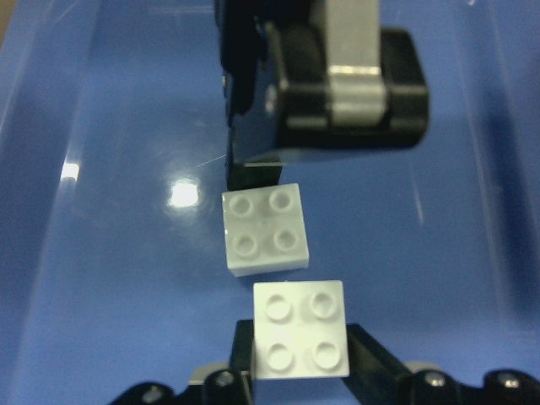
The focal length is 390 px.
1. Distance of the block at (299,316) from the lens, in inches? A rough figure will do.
5 in
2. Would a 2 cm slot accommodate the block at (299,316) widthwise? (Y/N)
N
